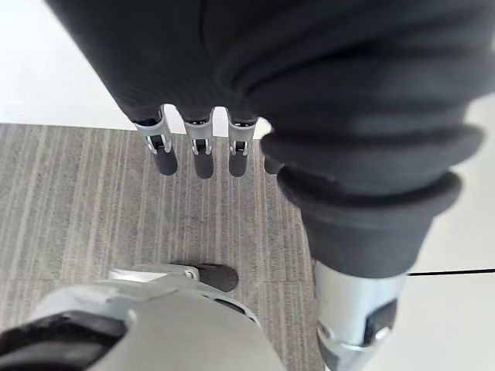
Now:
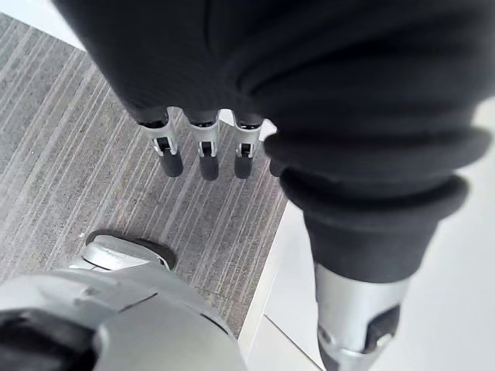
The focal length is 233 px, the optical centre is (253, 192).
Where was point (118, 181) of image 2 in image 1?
[163, 217]
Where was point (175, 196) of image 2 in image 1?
[214, 211]
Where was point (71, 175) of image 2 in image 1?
[123, 227]
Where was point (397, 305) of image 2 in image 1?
on the gripper
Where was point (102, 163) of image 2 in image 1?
[144, 208]
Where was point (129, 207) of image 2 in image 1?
[180, 235]
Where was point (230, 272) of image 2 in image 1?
[287, 257]
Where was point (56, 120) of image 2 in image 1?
[94, 189]
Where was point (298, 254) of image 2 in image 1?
hidden
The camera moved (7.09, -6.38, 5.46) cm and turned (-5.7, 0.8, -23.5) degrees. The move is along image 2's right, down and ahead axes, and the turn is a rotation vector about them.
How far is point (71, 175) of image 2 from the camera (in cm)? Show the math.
Match in image 1: (123, 227)
Lens distortion: small
With the camera's turn undone = (123, 227) rotated by (5.7, -0.8, 23.5) degrees = (120, 149)
Parallax in x = 120 - 71 = 49 px
Pixels from centre = 120 - 253 = -133 px
Depth = (focal length * move right - pixels from centre * move ahead) / parallax = (233 * 7.09 - (-133) * 5.46) / 49 = (1651.97 - (-726.18)) / 49 = 2378.15 / 49 = 48.5 cm
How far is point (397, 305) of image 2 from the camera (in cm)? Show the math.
Match in image 1: it moves with the camera, so can't triangulate
Depth by eye ≈ 8.5 cm
